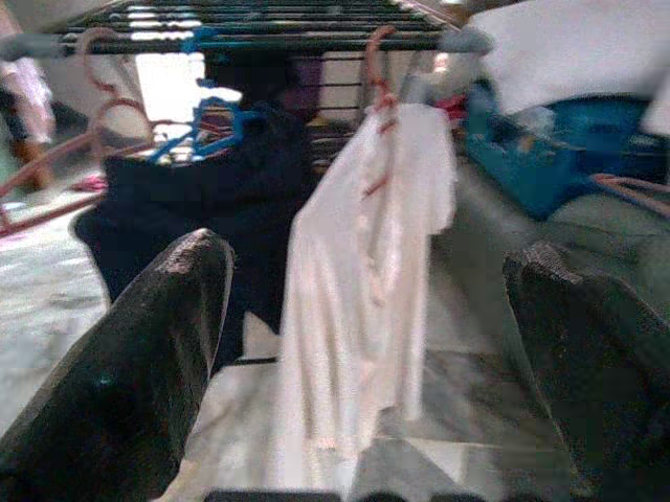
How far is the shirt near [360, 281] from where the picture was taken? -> 48.1cm
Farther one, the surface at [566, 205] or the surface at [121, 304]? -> the surface at [566, 205]
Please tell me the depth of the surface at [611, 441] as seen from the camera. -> 6.9cm
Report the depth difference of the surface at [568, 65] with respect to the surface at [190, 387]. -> 79.3cm
